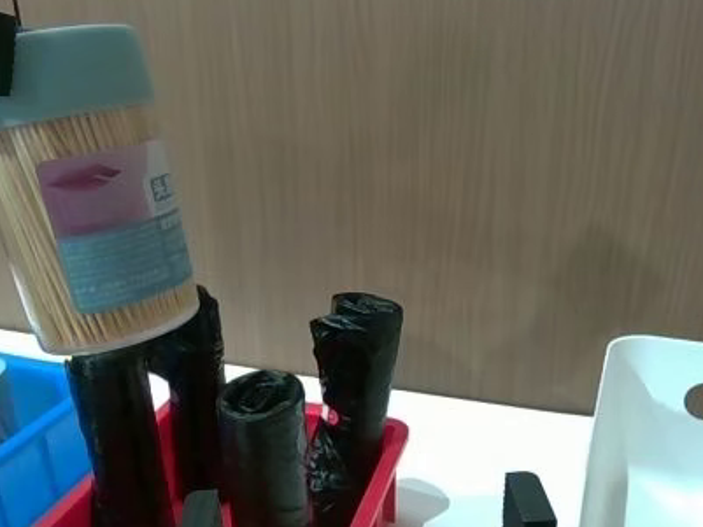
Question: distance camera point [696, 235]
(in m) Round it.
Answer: About 0.52 meters.

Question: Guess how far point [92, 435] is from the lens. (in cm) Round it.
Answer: About 37 centimeters.

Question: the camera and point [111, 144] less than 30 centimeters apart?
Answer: Yes.

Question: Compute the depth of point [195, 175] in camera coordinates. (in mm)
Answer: About 649 millimeters.

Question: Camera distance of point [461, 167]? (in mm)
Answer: About 566 millimeters.

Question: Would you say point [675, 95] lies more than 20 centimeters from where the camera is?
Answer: Yes.

